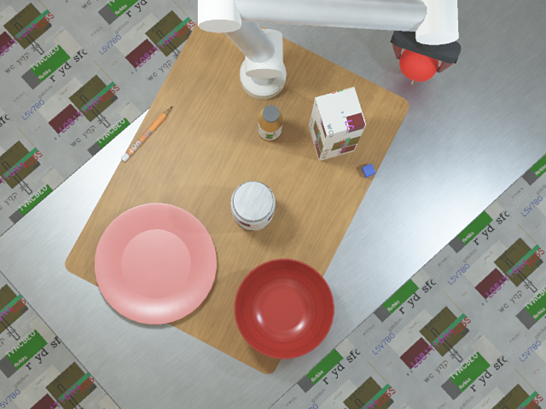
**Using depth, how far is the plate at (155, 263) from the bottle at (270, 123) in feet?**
1.1

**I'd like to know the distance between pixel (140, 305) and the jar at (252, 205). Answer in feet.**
0.9

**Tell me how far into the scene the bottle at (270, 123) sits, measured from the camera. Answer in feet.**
6.7

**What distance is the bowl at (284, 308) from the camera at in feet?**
6.9

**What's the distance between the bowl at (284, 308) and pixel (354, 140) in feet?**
1.1

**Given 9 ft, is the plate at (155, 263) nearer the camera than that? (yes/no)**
yes

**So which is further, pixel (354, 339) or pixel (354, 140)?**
pixel (354, 339)

